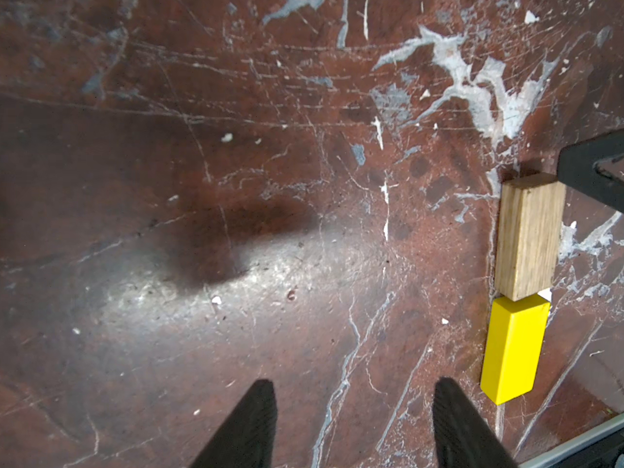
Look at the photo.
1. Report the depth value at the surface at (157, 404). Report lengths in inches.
5.6 in
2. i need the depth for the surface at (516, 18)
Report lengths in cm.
12.7 cm
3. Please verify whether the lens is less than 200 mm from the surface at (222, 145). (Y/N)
Y
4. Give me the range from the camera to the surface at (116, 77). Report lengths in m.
0.102 m
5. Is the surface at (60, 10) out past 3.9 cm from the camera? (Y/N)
Y
